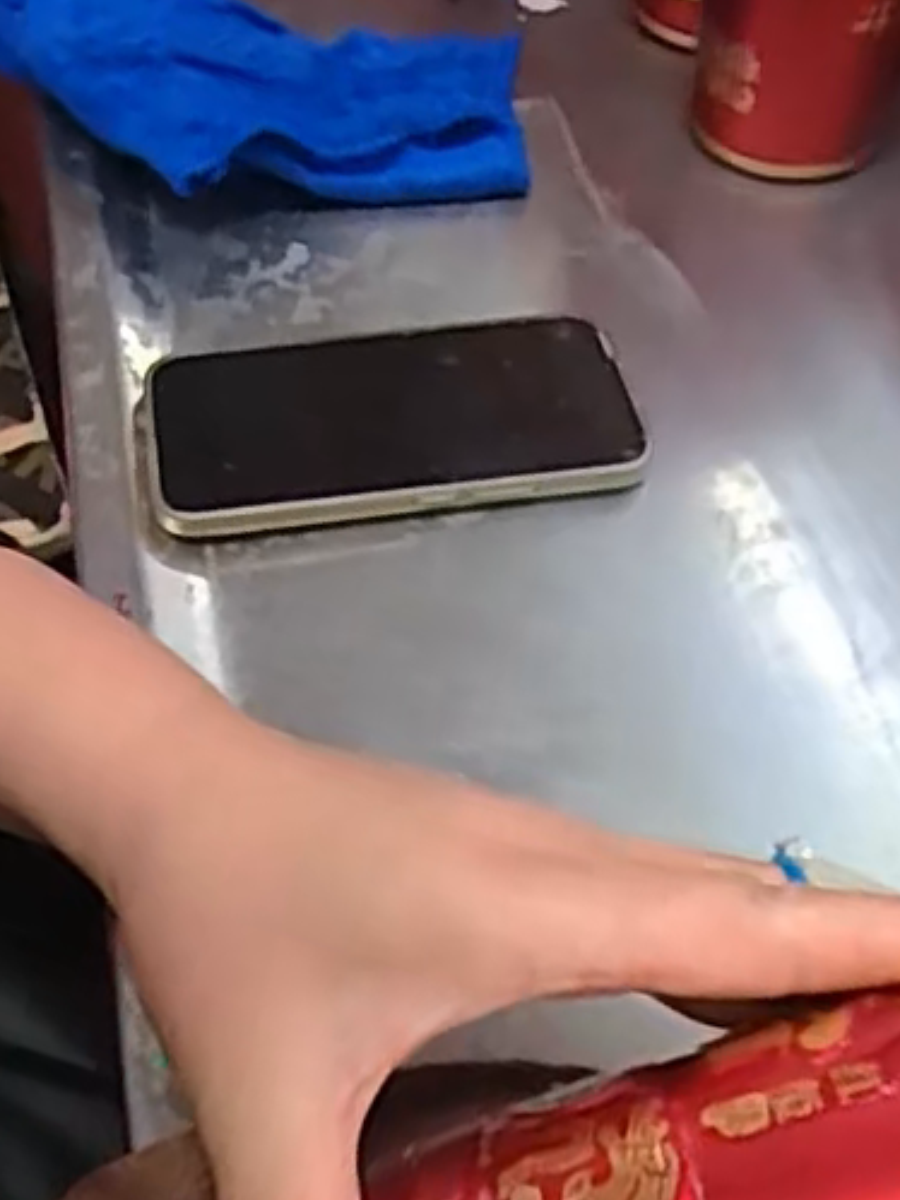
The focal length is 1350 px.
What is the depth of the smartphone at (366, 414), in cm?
43.7
